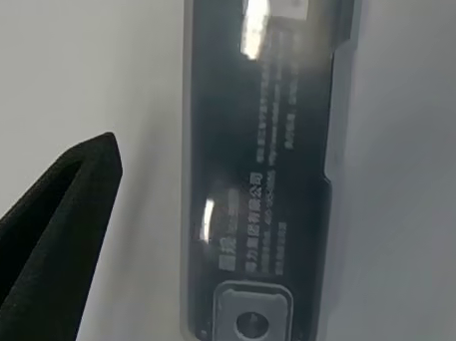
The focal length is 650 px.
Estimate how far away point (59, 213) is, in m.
0.102
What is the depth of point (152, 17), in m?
0.152
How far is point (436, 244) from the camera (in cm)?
16.5
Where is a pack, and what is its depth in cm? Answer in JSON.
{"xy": [258, 124], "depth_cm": 14.2}
